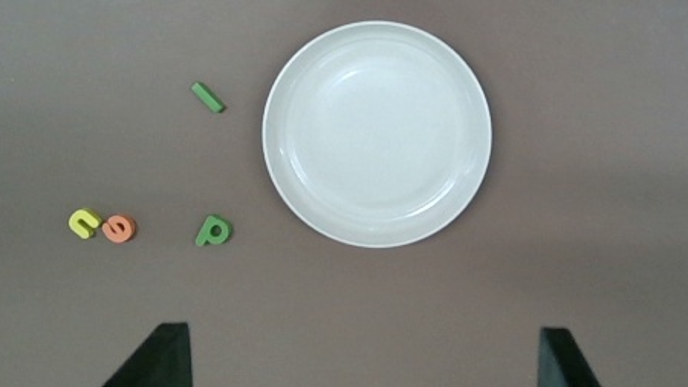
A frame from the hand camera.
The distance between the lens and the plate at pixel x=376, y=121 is 21 inches.
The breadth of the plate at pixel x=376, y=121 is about 8 inches.
